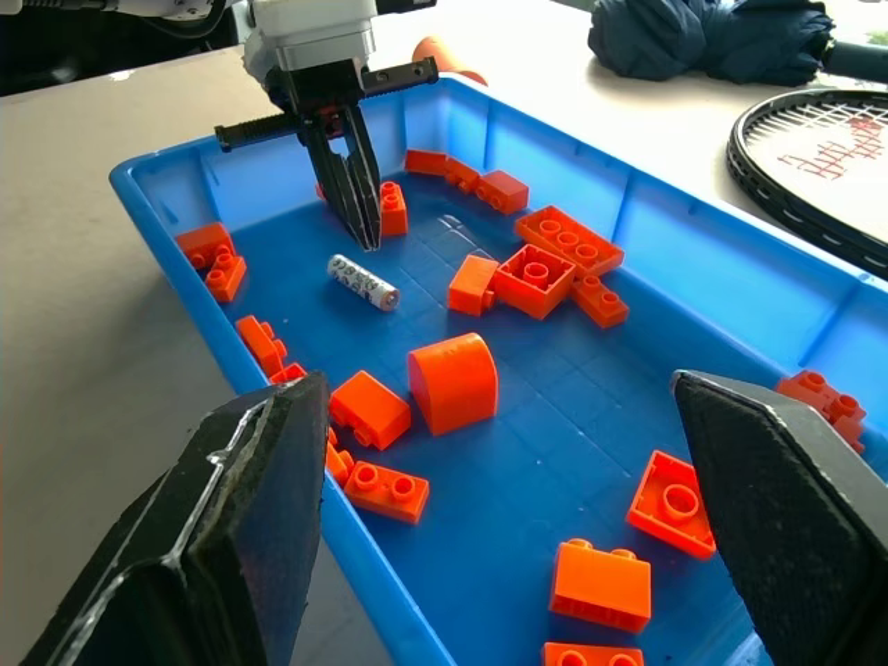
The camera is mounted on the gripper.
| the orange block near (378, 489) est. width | 16mm |
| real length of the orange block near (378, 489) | 31mm |
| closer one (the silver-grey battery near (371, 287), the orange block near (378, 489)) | the orange block |
